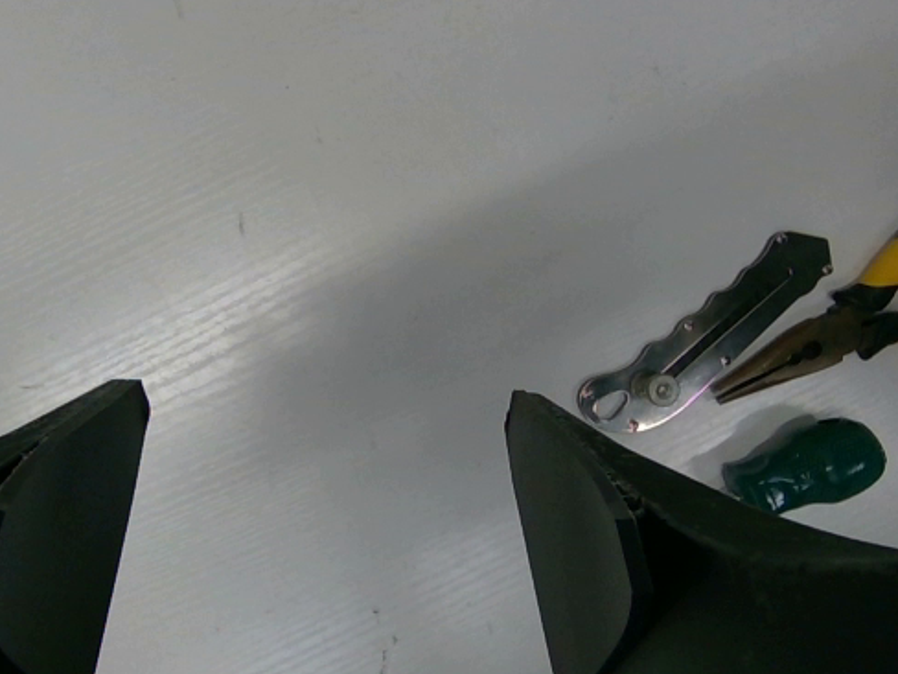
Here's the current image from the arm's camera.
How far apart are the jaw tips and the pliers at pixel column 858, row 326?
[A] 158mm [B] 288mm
[B] 288mm
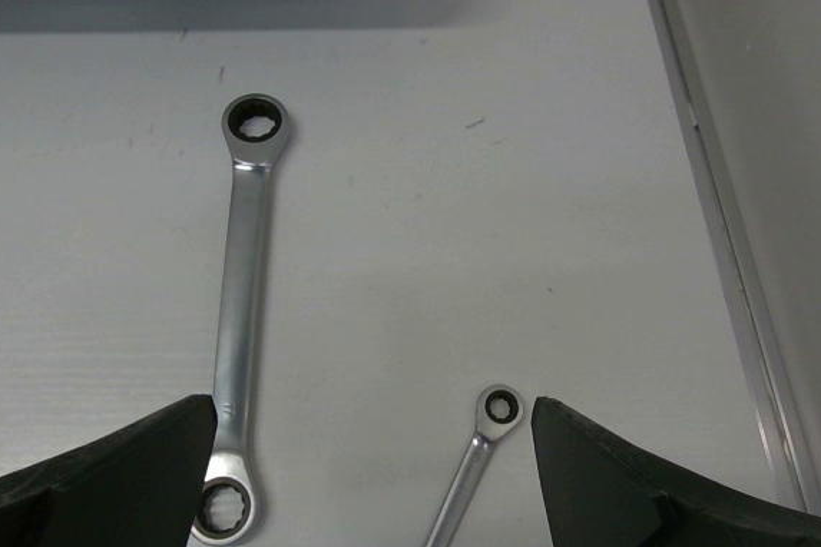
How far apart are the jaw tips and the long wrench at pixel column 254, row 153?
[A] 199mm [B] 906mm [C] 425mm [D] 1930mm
[A] 199mm
